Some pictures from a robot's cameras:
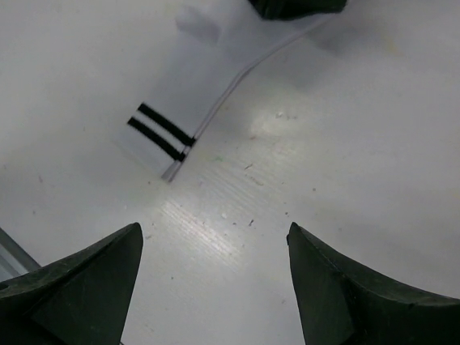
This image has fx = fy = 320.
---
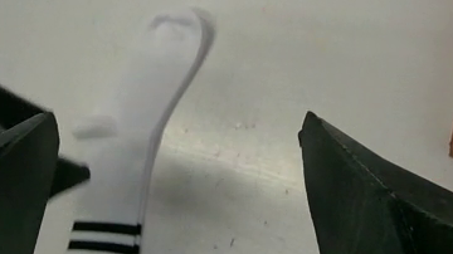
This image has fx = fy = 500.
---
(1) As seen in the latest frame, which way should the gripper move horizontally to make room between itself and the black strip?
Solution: right
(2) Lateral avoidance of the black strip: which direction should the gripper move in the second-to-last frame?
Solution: right
